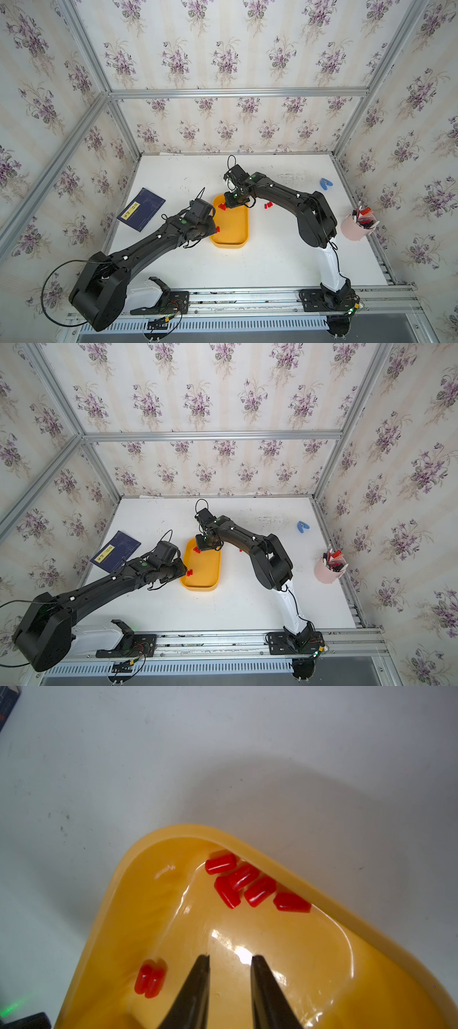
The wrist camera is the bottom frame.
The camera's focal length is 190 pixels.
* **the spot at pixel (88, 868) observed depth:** 183 millimeters
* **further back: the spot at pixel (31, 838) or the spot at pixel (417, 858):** The spot at pixel (31, 838)
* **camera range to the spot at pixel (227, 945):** 149 millimeters
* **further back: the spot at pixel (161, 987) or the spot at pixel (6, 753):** The spot at pixel (6, 753)
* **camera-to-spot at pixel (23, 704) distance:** 185 millimeters
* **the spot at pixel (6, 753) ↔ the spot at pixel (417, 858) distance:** 371 millimeters
